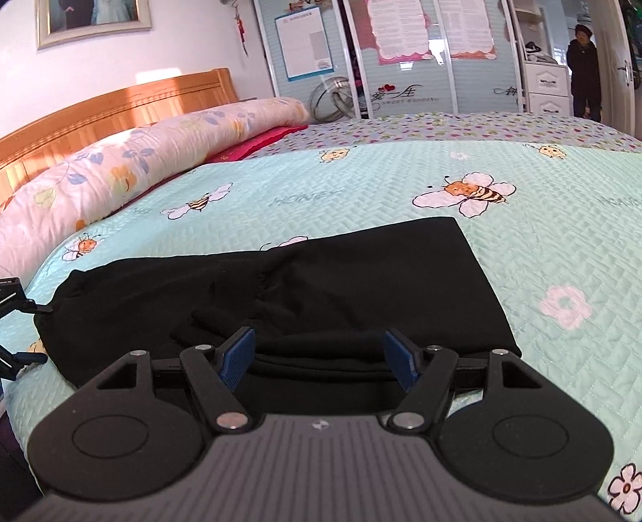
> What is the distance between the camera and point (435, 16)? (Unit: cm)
150.8 centimetres
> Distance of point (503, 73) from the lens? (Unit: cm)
157.1 centimetres
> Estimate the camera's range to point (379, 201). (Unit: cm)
44.0 centimetres
